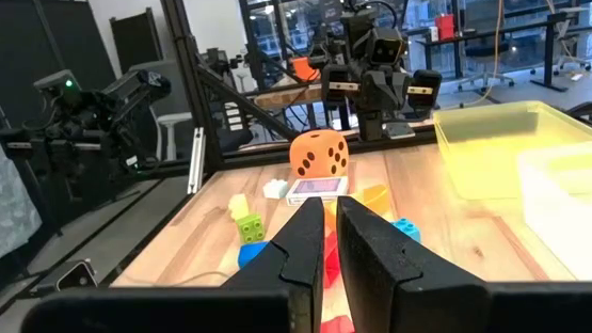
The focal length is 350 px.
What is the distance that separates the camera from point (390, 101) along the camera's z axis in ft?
1.60

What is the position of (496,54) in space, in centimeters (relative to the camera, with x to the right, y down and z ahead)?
(243.1, -134.9, 407.9)

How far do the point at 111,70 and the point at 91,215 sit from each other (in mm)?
1551

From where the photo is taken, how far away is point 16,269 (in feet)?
8.54

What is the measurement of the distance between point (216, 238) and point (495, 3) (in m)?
4.70

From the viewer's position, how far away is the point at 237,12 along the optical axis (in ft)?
12.46

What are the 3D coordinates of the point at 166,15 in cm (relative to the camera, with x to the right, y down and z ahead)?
(-26.5, -31.1, 70.5)

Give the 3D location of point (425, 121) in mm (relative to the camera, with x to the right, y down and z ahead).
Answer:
(300, -105, 793)

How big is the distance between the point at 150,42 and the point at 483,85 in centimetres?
394.0

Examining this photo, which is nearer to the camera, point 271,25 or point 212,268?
point 212,268

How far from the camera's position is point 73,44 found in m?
3.28

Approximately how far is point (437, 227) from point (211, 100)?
54.6cm

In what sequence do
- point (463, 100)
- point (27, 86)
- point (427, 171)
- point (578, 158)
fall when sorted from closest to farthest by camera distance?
point (578, 158)
point (427, 171)
point (27, 86)
point (463, 100)

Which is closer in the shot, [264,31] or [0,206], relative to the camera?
[0,206]

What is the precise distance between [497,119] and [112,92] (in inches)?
30.55

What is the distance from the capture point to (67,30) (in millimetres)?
3241

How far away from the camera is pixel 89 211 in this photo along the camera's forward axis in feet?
11.72

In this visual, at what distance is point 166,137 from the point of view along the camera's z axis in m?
2.36

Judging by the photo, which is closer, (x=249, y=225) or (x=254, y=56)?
(x=249, y=225)

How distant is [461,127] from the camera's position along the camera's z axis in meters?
0.67

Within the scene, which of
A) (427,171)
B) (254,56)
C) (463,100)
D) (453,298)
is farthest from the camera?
(463,100)

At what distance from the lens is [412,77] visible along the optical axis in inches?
21.57

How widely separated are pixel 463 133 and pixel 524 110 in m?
0.11
